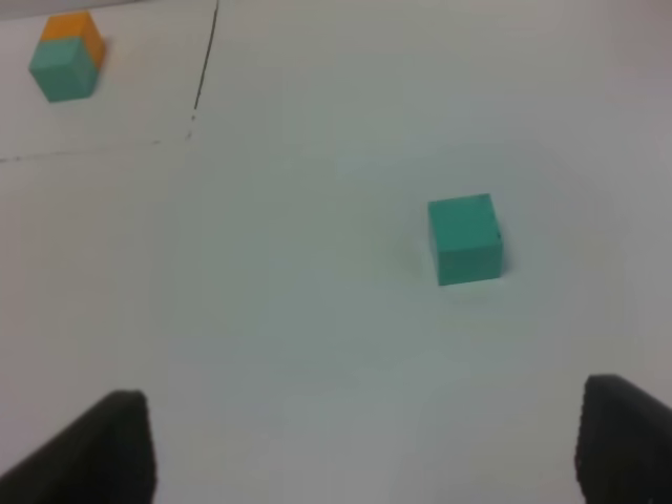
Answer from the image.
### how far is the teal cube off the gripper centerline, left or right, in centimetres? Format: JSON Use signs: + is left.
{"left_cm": -8}

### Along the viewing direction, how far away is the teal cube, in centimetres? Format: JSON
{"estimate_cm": 39}

